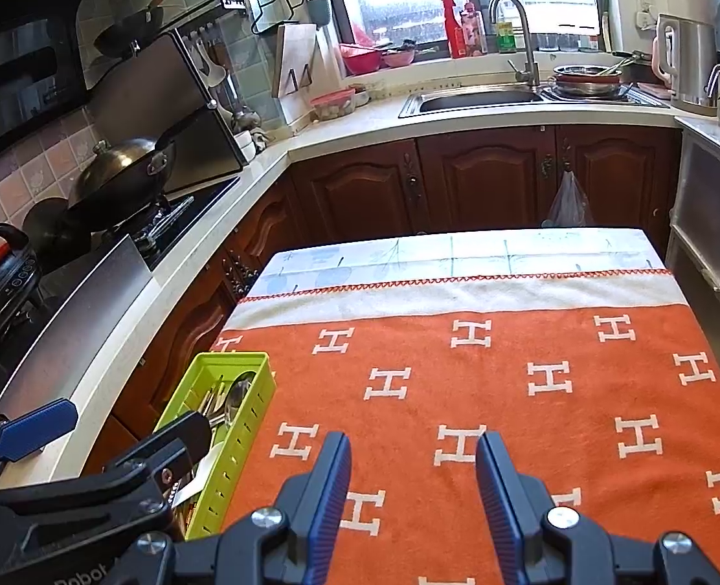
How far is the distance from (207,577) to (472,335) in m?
0.414

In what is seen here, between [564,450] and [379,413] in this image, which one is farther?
[379,413]

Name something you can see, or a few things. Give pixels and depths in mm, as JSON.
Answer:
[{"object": "cloth", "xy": [541, 431], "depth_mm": 320}]

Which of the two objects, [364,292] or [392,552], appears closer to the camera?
[392,552]

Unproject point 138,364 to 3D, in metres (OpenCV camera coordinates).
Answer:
(-0.327, 0.094, 0.510)

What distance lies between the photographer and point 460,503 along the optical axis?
0.290 m

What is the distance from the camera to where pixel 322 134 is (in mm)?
1086

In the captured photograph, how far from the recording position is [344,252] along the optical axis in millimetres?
683

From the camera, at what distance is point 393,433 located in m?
0.367

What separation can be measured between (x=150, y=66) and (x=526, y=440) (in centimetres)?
109.6

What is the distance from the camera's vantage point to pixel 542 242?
0.563 m

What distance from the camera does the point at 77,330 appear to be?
44.8 cm

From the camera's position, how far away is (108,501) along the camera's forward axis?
84mm

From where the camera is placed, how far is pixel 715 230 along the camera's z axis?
64.4 centimetres

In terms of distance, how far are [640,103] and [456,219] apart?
662 mm

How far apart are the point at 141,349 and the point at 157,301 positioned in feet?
0.257

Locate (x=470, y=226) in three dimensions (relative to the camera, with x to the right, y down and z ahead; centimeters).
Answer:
(30.4, -19.1, 107.3)

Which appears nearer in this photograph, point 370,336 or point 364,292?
point 370,336
